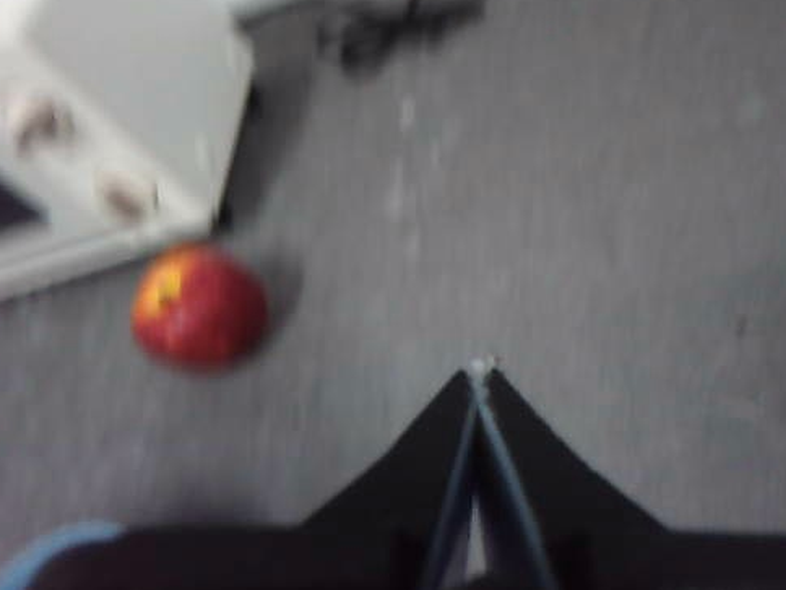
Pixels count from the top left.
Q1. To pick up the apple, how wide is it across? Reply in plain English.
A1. 8.0 cm

